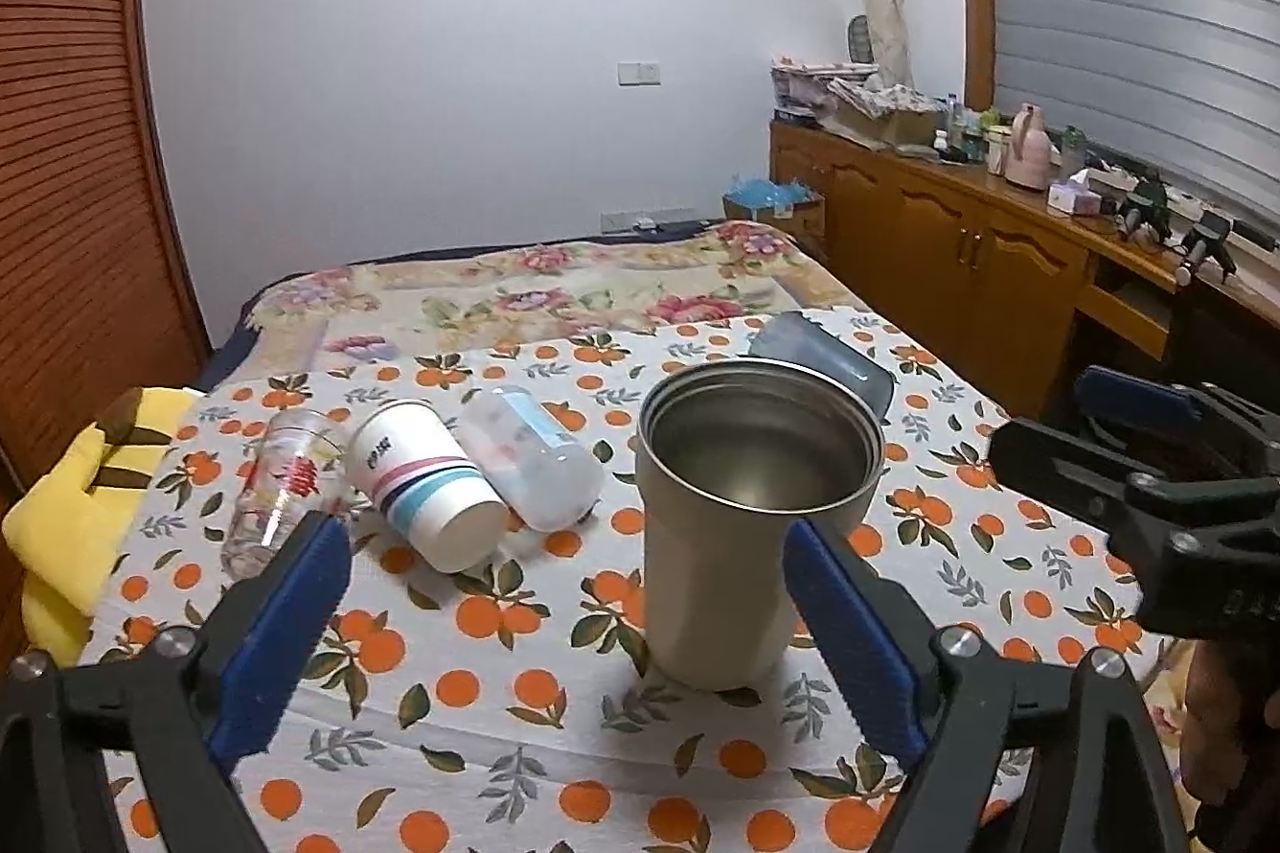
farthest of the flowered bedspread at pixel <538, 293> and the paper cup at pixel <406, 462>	flowered bedspread
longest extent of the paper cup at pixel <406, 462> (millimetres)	102
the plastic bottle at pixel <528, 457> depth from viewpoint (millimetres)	321
